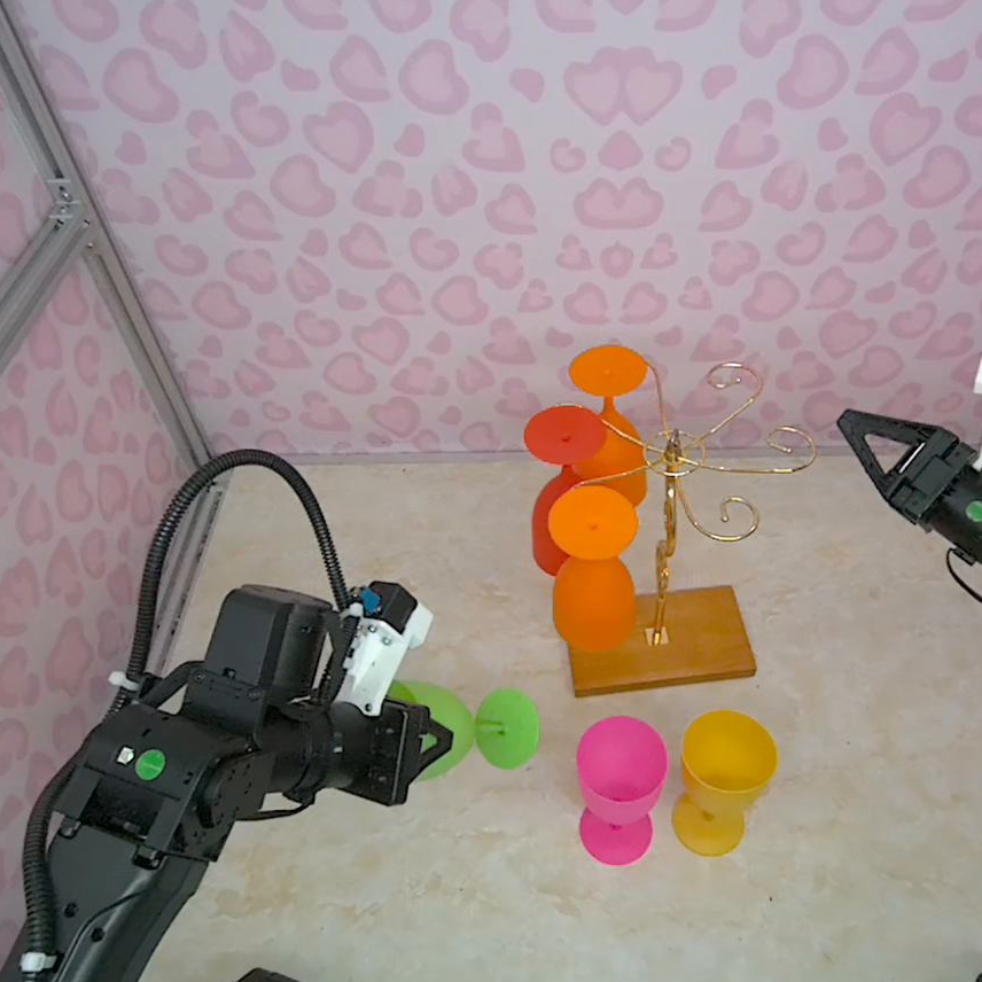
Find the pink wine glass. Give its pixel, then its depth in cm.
(621, 760), 82.0 cm
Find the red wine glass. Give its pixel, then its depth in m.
(568, 437), 0.778 m
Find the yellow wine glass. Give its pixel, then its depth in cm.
(730, 757), 80.4 cm
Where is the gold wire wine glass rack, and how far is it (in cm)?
(676, 458), 78.8 cm
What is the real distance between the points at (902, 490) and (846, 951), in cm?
46.4
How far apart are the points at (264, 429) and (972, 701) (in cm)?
99.1
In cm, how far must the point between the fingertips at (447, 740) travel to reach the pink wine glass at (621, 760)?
21.0
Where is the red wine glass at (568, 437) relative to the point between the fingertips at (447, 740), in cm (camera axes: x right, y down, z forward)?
9.5, -25.0, 10.0
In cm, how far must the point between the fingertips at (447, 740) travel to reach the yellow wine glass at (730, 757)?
28.1
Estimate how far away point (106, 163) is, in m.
0.93
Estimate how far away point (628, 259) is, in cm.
103.3
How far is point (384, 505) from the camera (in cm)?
119.3
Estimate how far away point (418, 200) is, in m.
0.98
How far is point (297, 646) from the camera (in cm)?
51.8
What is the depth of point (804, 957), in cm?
81.2
